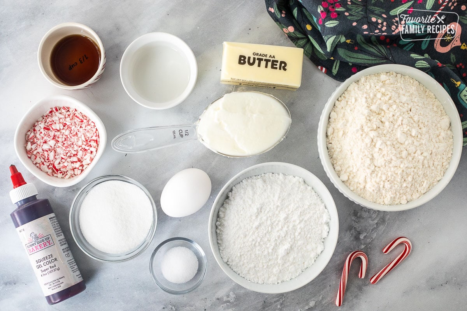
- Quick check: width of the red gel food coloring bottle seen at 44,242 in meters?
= 0.04
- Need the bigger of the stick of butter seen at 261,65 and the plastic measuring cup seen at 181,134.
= plastic measuring cup
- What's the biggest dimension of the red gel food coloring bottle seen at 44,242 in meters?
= 0.15
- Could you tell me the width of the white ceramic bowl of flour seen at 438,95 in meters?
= 0.14
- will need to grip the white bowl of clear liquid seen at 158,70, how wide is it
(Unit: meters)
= 0.08
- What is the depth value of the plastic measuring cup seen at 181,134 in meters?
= 0.40
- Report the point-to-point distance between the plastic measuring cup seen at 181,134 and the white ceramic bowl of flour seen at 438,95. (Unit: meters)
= 0.26
